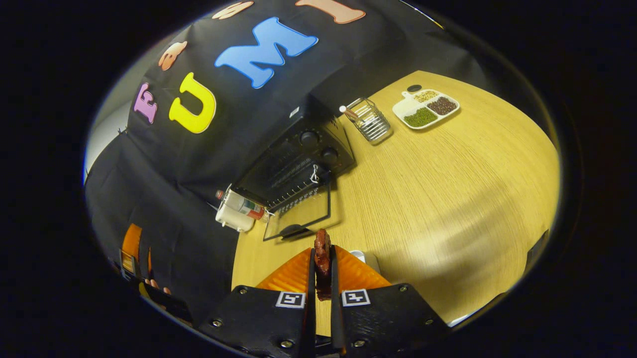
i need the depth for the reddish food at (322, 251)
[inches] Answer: Approximately 4.3 in.
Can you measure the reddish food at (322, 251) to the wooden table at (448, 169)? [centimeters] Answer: approx 24.6 cm
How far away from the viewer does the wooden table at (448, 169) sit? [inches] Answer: About 7.9 in from the camera.
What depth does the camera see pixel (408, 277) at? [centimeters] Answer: Its depth is about 16.1 cm.
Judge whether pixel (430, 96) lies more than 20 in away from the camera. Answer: nope
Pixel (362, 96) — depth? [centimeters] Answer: Around 48.5 cm.
